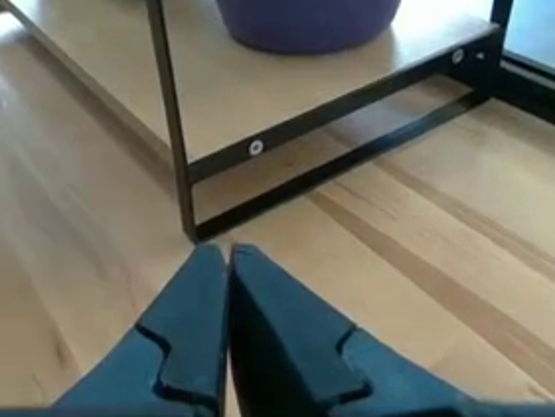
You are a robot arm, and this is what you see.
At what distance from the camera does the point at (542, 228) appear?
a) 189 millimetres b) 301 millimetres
b) 301 millimetres
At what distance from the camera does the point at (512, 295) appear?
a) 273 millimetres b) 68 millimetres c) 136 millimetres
a) 273 millimetres
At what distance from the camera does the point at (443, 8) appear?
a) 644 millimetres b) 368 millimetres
b) 368 millimetres
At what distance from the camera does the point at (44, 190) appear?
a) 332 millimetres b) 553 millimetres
a) 332 millimetres
